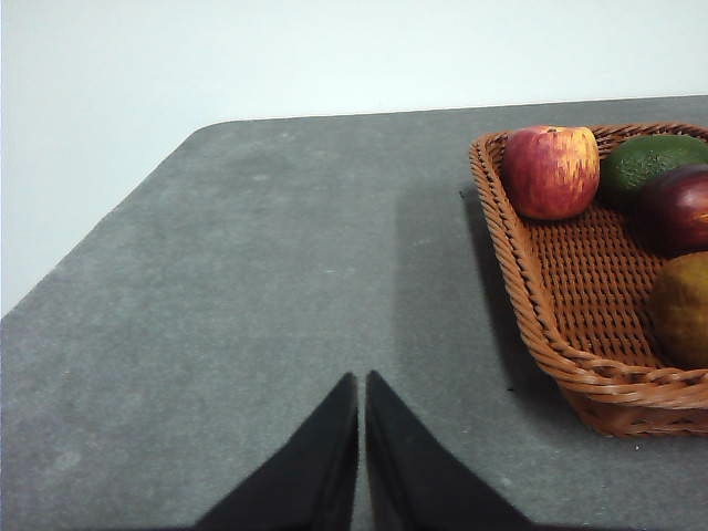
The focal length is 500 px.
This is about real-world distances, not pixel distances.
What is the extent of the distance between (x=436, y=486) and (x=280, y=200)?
0.433m

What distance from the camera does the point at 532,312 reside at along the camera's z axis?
0.227 meters

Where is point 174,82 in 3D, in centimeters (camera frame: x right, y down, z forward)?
(-25.8, -25.3, 69.4)

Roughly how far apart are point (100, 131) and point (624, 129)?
0.680 m

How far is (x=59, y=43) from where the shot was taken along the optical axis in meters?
0.674

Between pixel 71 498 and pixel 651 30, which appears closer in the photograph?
pixel 71 498

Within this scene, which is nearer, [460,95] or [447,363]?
[447,363]

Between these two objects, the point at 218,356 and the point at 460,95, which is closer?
the point at 218,356

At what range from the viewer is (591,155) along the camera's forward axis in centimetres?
35.8

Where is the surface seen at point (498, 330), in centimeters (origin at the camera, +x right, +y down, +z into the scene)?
(8.4, 3.9, 31.0)

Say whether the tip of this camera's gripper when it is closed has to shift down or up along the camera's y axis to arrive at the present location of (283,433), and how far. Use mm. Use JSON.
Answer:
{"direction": "down", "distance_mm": 55}

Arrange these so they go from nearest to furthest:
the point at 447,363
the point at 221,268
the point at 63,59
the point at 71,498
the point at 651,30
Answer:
the point at 71,498 < the point at 447,363 < the point at 221,268 < the point at 651,30 < the point at 63,59

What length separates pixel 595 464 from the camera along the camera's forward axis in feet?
0.757

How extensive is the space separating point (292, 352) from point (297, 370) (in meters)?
0.016

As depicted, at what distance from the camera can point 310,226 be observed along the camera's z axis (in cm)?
44.1

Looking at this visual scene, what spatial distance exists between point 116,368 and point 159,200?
0.246 meters

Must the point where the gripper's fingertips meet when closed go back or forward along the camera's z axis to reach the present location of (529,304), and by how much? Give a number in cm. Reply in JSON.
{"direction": "forward", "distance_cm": 10.8}

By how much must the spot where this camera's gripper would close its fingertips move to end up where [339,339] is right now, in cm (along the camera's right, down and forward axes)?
(-1.6, 1.6, 19.1)

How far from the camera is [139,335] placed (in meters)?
0.329

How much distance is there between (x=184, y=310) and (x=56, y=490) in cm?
13.6

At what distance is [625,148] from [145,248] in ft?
1.285

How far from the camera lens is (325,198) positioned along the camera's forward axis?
1.594ft

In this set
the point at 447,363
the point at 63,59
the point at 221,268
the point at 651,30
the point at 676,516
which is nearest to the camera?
the point at 676,516

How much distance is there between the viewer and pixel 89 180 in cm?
77.2

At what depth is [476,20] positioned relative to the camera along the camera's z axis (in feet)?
2.096

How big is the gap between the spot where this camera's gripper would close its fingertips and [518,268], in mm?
158

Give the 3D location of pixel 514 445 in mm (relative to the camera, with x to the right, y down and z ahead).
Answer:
(73, 86, 242)
